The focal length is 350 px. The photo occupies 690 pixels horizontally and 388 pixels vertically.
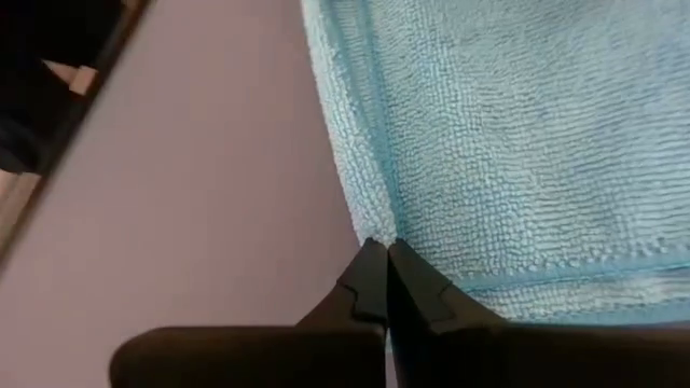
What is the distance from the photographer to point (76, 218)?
0.144 meters

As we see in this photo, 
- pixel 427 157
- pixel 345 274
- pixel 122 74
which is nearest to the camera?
pixel 345 274

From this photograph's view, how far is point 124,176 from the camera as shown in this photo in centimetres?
14.2

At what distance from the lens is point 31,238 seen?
0.147 meters

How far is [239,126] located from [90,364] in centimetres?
10.4

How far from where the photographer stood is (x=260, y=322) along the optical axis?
0.377ft

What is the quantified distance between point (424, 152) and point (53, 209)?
156mm

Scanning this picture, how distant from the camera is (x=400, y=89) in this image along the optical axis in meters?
0.116

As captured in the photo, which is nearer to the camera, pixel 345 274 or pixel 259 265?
pixel 345 274

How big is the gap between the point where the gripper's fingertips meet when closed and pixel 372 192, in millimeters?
20

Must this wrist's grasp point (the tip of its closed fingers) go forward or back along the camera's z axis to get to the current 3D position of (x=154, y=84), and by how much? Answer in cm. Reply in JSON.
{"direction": "forward", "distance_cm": 3.8}

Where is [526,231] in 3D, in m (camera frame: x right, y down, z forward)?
(0.051, 0.010, 0.100)

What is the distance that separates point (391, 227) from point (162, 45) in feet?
0.417

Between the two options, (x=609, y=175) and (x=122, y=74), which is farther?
(x=122, y=74)

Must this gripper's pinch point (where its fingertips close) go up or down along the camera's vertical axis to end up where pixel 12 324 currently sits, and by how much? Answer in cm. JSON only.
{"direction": "down", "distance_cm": 3.3}

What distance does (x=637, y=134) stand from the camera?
0.099 m

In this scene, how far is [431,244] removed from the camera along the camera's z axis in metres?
0.106

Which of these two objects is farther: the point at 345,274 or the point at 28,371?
the point at 28,371

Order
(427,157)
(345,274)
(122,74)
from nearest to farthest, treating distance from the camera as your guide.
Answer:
(345,274)
(427,157)
(122,74)

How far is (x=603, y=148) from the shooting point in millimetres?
101

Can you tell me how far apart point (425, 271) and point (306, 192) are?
5.2 cm

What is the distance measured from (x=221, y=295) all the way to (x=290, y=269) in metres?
0.026

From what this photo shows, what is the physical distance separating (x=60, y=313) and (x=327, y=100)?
0.432ft

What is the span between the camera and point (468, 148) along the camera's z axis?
0.353ft

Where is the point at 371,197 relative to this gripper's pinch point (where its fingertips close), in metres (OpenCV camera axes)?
(-0.003, -0.018, 0.000)

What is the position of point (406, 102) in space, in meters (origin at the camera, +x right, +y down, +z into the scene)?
(0.020, -0.031, 0.115)

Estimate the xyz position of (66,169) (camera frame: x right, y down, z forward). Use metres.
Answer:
(-0.123, -0.011, 0.151)
